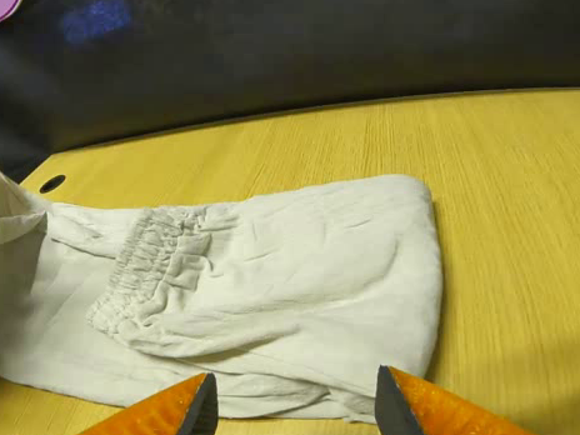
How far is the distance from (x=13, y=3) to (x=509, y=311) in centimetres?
84.0

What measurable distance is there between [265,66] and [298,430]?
20.98 inches

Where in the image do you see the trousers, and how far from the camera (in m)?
(259, 291), 0.286 m

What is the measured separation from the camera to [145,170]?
0.582m

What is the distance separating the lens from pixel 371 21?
47.7 centimetres

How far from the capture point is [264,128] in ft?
1.960

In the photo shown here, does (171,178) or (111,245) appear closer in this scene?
(111,245)

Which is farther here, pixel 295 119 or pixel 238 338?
pixel 295 119

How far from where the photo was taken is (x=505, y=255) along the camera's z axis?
0.285 meters

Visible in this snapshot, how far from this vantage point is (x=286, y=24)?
50.1cm

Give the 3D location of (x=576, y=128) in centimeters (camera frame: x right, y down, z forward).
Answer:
(36.1, -12.6, 39.8)

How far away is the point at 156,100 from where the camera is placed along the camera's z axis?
636mm

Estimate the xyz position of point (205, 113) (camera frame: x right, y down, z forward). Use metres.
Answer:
(-0.143, -0.201, 0.648)

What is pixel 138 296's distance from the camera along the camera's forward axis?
300mm

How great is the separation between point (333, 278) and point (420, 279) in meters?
0.060

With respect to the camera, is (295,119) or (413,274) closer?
(413,274)

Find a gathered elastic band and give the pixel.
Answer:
[159,254]

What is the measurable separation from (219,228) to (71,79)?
1.672 ft

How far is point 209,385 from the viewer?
138 millimetres
